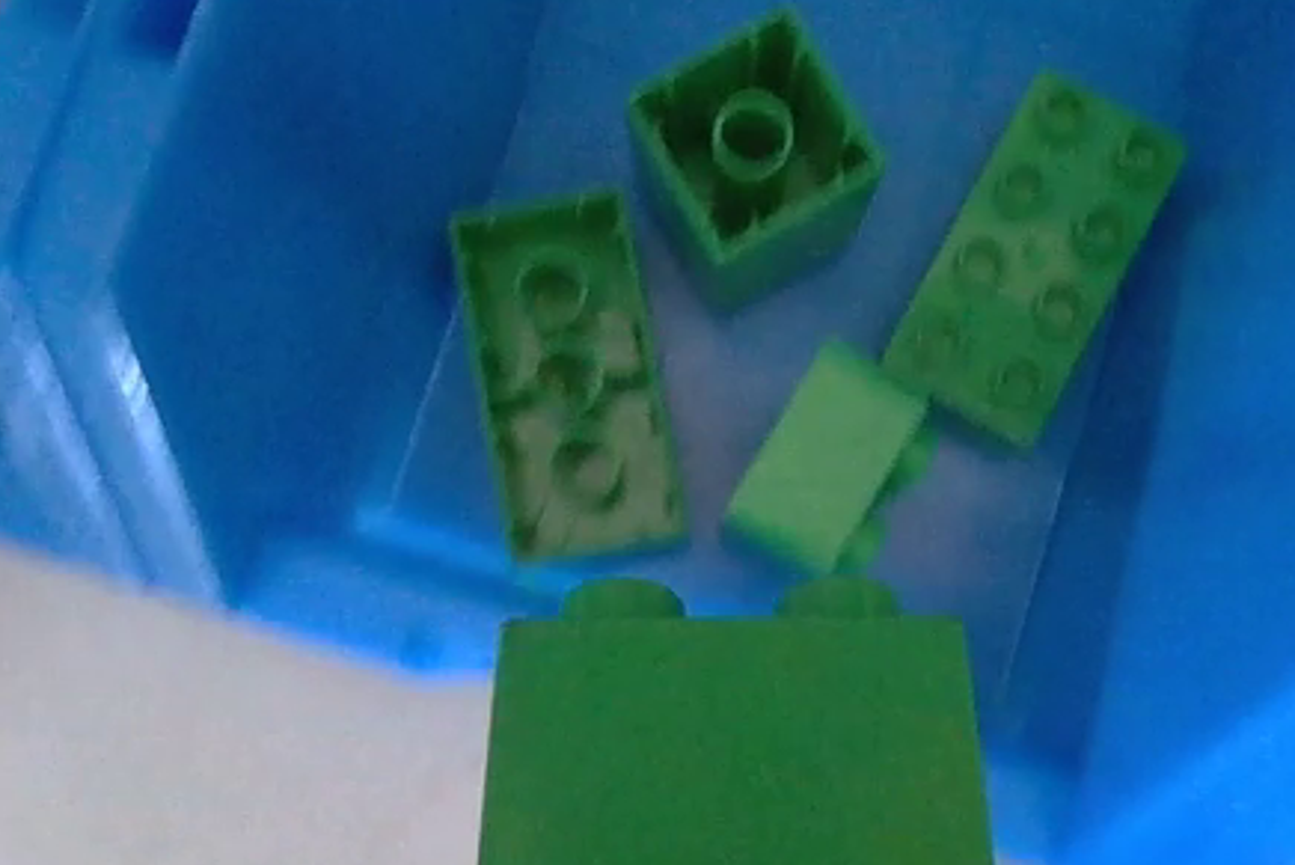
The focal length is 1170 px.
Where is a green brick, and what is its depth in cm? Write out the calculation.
Position in the image: (1011, 301)
Edge pixels: (954, 409), (1115, 105)
Size in pixels = sqrt((1115 - 954)**2 + (409 - 105)**2) = 344 px
Actual size ~ 6.4 cm
Distance from the camera = focal length * actual size / size in pixels = 1170 * 6.4 / 344 = 21.8 cm
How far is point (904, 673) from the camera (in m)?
0.078
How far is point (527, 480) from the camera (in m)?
0.205
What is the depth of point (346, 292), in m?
0.178
